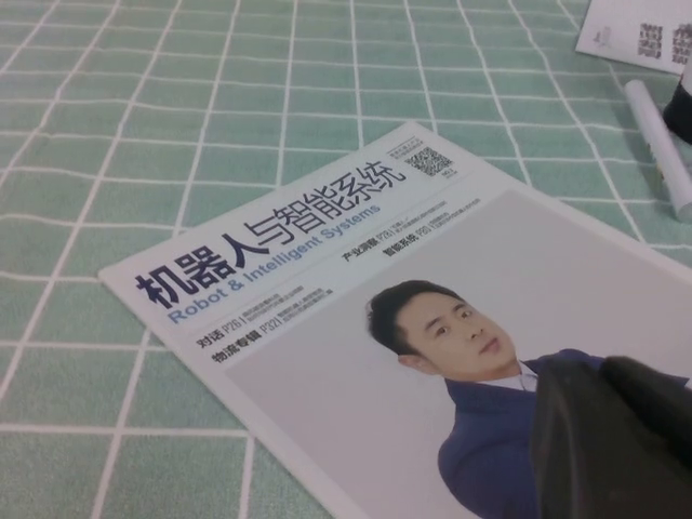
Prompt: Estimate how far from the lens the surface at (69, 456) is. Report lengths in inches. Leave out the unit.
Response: 9.3

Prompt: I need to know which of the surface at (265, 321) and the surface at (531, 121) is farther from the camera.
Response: surface at (531, 121)

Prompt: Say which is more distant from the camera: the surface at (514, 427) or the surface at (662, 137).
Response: surface at (662, 137)

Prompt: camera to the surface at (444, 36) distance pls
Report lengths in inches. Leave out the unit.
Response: 20.8

